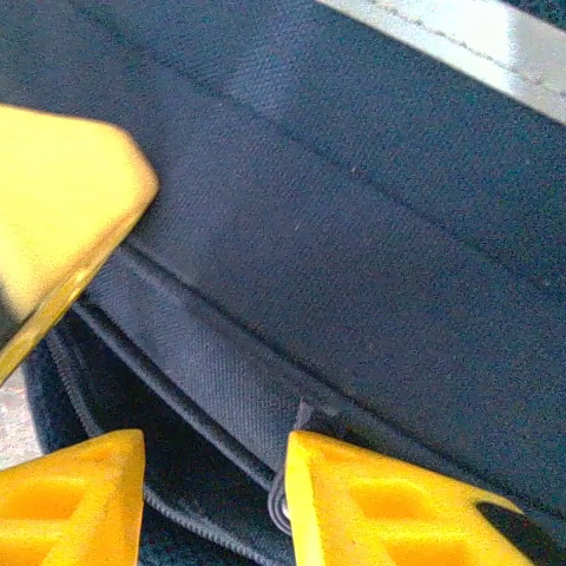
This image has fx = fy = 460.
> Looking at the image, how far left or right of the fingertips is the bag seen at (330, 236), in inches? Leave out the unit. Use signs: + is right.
0.8
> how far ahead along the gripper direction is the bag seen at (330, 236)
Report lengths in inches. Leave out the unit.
0.4
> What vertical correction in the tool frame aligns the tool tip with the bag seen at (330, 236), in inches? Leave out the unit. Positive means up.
1.7
